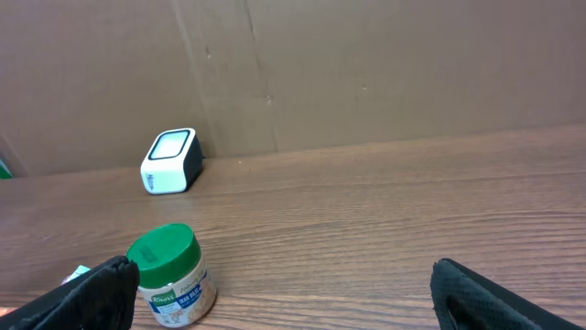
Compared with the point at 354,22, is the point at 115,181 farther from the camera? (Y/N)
Y

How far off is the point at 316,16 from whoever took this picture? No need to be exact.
53 cm

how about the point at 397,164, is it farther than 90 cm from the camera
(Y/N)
N

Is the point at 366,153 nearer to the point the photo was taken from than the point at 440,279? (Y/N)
N

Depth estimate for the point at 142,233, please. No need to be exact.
47 cm

